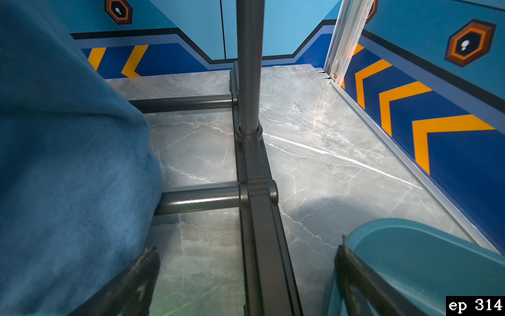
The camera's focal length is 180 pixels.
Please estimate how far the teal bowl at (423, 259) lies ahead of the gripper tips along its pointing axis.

1.5 cm

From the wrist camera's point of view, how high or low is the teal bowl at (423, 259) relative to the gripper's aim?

Down 2.5 cm

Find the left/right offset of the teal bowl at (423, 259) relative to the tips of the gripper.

Right 11.8 cm

